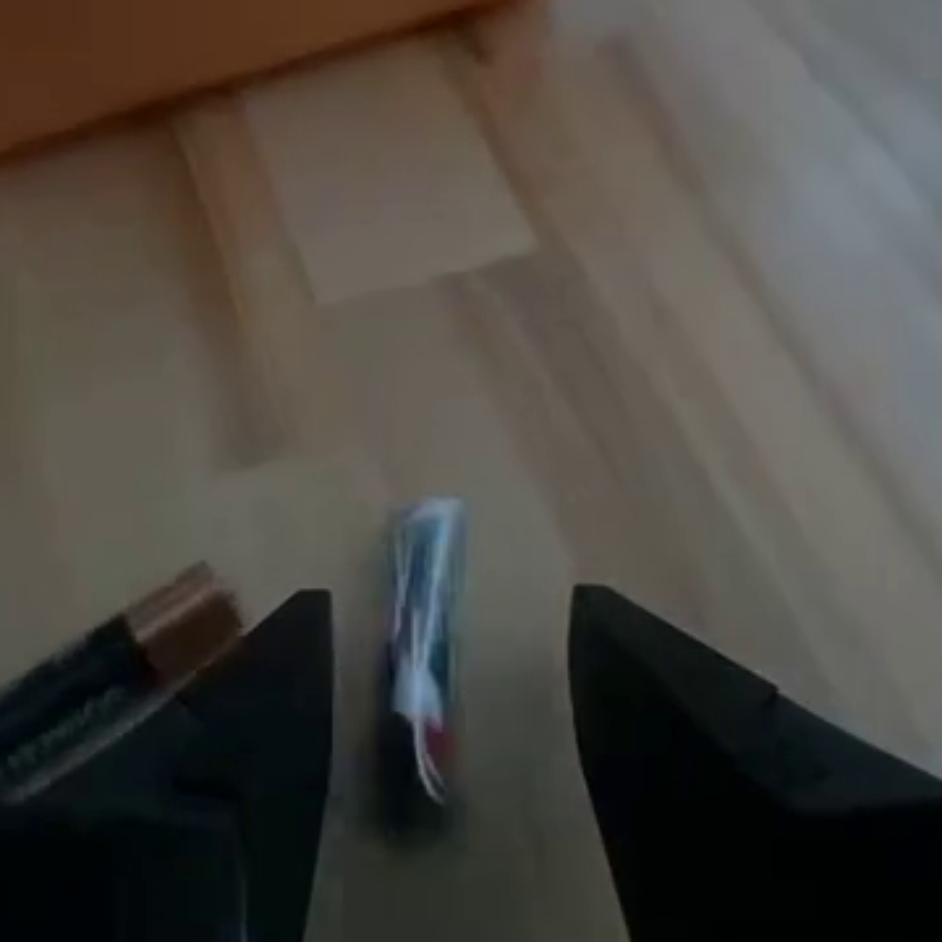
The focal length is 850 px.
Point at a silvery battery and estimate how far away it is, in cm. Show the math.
Position in the image: (419, 650)
Opposite edges: (413, 841), (424, 501)
Span in the image = √((424 - 413)² + (841 - 501)²) = 340 px
Physical span ≈ 4.6 cm
Distance = focal length · physical span / span in the image = 850 · 4.6 / 340 = 11.5 cm
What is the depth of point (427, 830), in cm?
10.5
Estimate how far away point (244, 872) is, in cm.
6.1
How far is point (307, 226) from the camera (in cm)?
15.5
